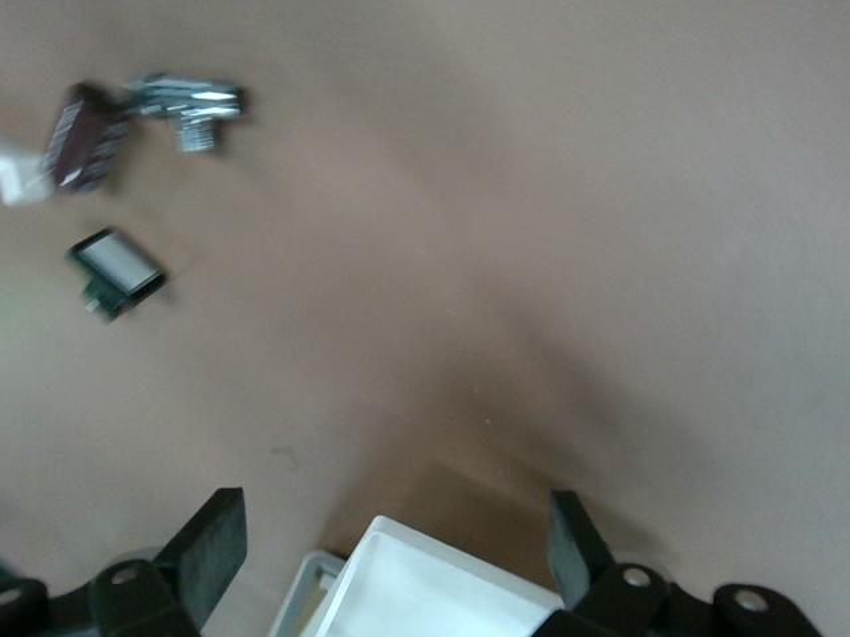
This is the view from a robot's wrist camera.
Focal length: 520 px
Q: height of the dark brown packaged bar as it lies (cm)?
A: Its top is 2.6 cm up.
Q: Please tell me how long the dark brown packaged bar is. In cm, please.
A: Best guess, 6.4 cm.
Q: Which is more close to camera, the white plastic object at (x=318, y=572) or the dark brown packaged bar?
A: The dark brown packaged bar is nearer.
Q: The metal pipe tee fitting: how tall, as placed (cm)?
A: It's 2.3 cm tall.
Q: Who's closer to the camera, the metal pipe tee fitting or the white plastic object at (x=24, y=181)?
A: The metal pipe tee fitting, by the look of it.
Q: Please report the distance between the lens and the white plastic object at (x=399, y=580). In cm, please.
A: Close to 30.4 cm.
